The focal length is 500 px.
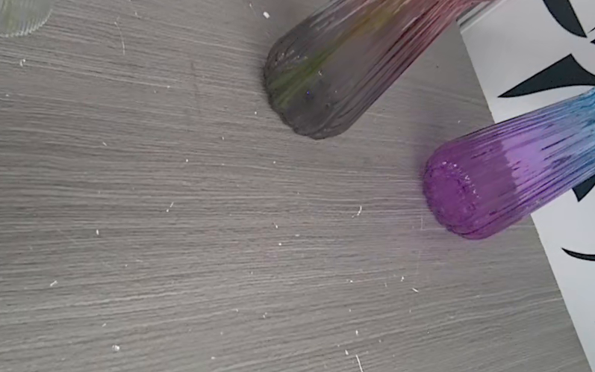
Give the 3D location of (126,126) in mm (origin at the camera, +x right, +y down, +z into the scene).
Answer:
(-130, -42, 363)

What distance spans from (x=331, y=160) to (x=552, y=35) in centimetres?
46.4

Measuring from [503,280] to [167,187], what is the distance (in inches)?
16.53

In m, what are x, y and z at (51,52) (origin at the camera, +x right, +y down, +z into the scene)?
(-0.181, -0.092, 0.346)

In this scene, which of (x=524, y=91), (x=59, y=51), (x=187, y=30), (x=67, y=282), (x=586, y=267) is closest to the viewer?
(x=67, y=282)

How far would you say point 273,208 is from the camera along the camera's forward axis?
0.427 meters

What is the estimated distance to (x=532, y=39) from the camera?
31.19 inches

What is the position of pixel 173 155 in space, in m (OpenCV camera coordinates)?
(-0.098, -0.023, 0.381)

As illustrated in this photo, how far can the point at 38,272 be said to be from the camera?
28.5 cm

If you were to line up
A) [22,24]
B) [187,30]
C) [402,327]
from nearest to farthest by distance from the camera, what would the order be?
[22,24], [187,30], [402,327]

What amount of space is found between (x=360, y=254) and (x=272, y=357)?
141 mm

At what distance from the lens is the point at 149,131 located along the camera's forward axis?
37.5 centimetres

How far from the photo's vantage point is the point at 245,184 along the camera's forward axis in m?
0.418

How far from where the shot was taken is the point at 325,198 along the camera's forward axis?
1.551 ft

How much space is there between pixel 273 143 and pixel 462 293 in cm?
25.4

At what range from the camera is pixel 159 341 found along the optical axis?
1.046 feet

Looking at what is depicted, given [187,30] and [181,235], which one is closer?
[181,235]

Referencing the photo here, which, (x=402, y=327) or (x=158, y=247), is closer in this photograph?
(x=158, y=247)

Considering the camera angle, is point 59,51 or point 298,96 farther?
point 298,96

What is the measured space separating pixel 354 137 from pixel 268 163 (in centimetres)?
12.9

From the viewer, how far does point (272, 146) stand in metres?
0.455

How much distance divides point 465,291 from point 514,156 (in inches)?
5.55

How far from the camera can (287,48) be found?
459 millimetres
